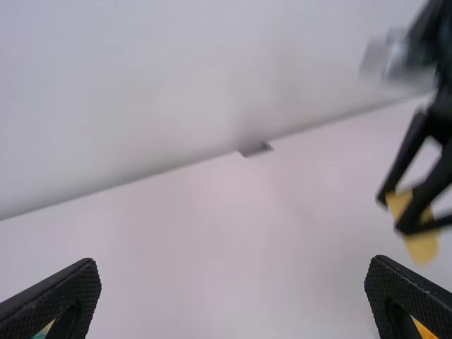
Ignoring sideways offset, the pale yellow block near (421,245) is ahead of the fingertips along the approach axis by 8.2 cm.
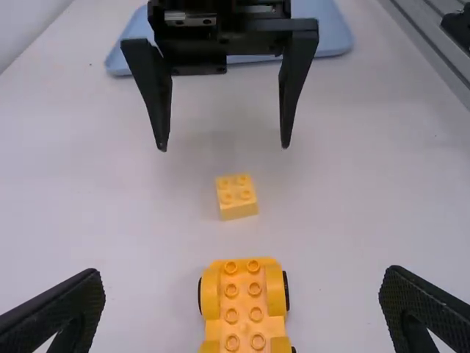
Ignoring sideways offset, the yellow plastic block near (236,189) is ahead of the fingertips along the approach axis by 15.5 cm.
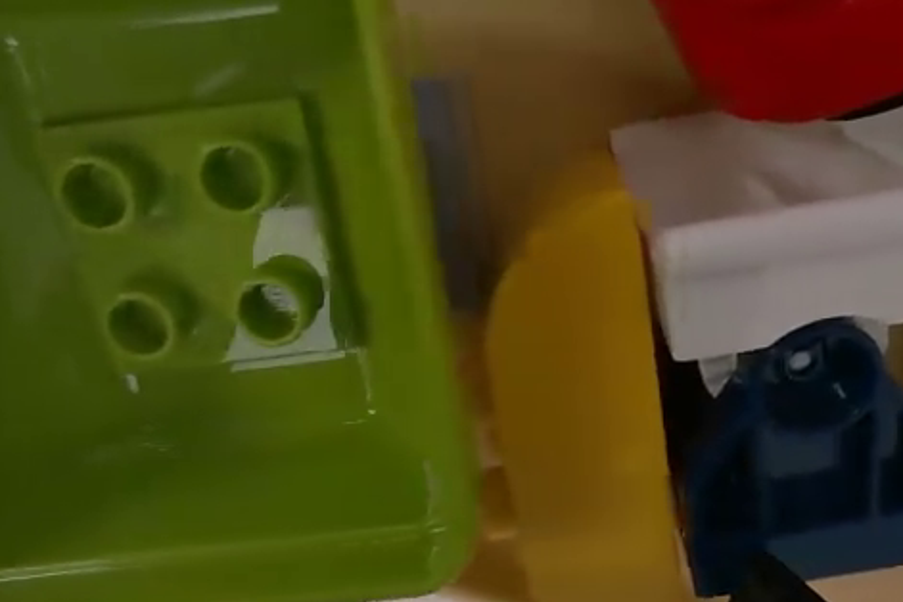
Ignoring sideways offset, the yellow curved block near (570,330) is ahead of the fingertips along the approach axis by 0.7 cm.
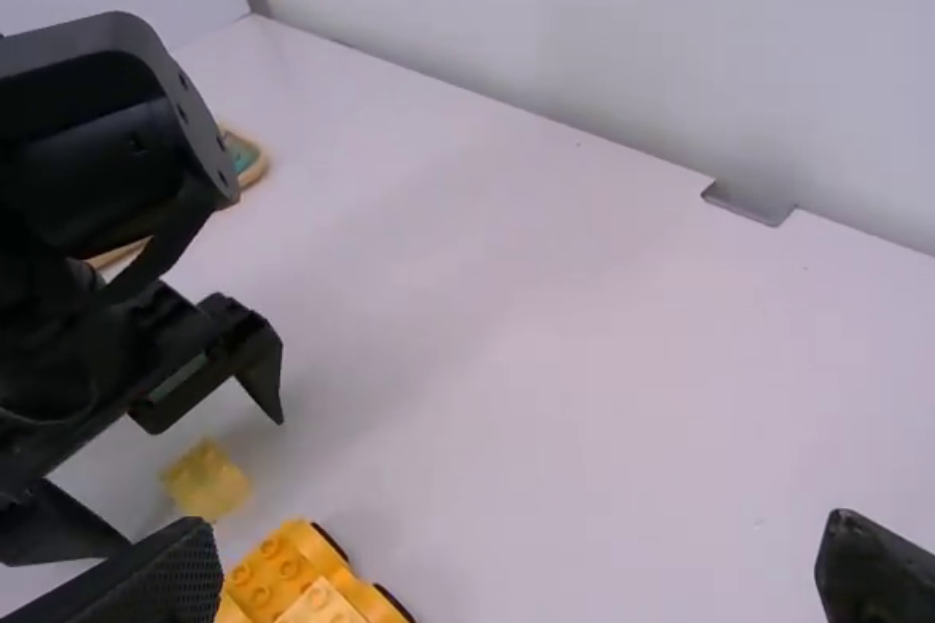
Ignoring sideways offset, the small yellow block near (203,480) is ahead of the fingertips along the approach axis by 18.6 cm.
